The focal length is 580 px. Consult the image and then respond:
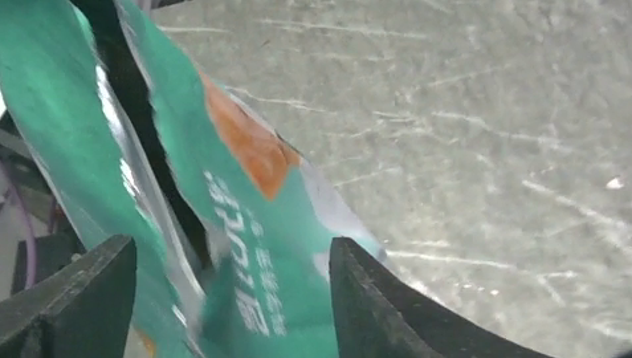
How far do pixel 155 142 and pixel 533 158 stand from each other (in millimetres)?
413

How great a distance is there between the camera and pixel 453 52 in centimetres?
58.8

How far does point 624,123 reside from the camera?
522mm

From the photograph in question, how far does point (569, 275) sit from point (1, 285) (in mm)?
522

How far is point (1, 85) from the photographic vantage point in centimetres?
20.8

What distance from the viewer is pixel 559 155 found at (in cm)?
51.8

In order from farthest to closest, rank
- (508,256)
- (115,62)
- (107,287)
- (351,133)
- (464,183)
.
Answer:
(351,133)
(464,183)
(508,256)
(115,62)
(107,287)

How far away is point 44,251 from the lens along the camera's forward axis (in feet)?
1.83

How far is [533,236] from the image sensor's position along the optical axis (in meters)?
0.49

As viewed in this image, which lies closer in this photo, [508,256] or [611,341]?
[611,341]

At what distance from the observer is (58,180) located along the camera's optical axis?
20.7 centimetres

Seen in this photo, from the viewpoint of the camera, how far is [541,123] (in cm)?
53.5

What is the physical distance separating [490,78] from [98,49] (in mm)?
451

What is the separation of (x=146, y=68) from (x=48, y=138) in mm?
52

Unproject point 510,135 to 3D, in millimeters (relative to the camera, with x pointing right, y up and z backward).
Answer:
(172, 38, -535)

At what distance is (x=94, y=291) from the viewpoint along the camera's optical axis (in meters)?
0.11

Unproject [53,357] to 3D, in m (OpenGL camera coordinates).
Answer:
(-0.041, -0.028, -0.086)

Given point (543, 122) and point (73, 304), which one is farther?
point (543, 122)

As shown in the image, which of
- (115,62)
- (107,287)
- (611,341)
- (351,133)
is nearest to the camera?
(107,287)

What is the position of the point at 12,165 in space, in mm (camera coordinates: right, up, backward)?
(-262, 12, -469)

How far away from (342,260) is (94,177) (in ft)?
0.36

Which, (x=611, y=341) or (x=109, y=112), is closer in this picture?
(x=109, y=112)

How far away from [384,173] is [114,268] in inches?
16.92
